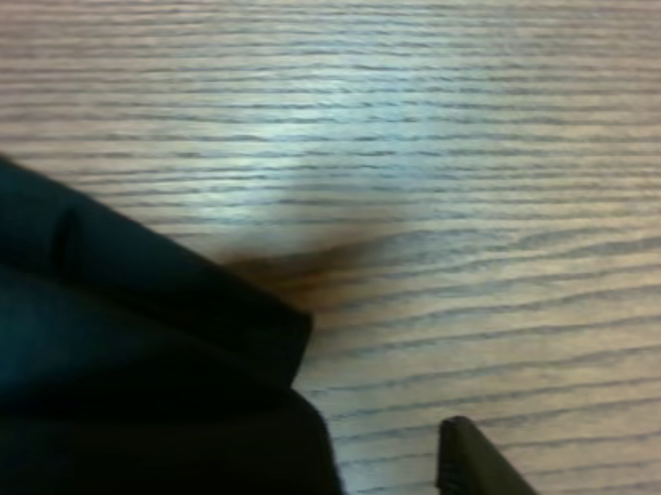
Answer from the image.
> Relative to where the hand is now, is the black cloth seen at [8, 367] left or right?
left
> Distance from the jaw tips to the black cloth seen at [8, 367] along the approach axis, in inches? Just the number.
2.1
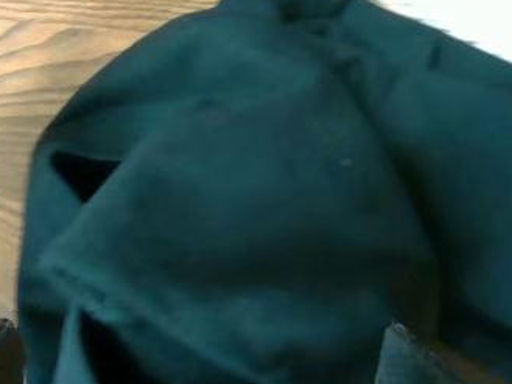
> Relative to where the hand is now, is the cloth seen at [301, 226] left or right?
right
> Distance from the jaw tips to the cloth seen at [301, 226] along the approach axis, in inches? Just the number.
2.0
